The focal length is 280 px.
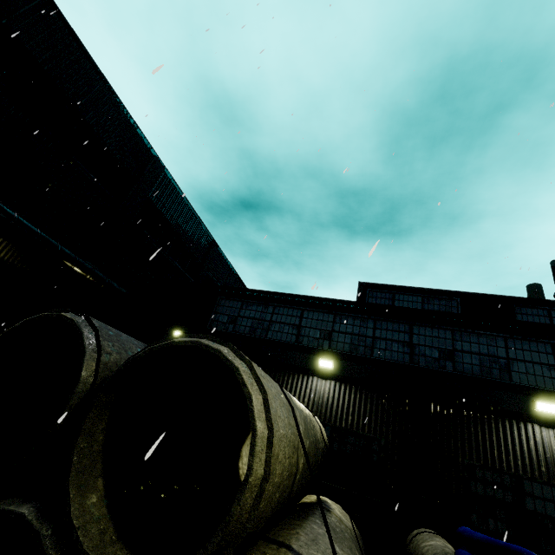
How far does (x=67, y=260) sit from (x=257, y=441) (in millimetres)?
12193

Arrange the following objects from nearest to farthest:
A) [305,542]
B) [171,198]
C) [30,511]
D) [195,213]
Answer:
[30,511] → [305,542] → [171,198] → [195,213]

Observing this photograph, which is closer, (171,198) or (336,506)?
(336,506)

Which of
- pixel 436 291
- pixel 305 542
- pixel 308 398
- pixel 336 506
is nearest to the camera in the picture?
pixel 305 542

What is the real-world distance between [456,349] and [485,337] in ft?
3.20

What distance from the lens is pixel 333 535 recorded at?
4168 millimetres

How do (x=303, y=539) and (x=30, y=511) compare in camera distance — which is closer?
(x=30, y=511)

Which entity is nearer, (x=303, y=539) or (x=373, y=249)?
(x=373, y=249)

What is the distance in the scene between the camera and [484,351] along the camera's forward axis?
8.72 m

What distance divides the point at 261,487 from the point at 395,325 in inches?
342

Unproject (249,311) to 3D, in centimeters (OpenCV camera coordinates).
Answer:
(-117, 142, 1149)

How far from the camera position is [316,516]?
4.61 m

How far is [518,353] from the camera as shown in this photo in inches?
334

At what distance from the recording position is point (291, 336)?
1050cm

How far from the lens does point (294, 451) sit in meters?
3.15

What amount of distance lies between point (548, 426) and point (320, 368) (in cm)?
615

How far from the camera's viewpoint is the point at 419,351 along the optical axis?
9.16m

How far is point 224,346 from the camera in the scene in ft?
9.65

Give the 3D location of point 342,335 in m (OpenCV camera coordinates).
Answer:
(2.37, 2.09, 10.05)

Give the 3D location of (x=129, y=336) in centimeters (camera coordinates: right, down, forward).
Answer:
(-227, 91, 427)

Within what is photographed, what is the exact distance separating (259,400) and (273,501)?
0.95m

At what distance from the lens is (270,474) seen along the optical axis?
7.45ft

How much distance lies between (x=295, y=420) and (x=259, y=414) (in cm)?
118
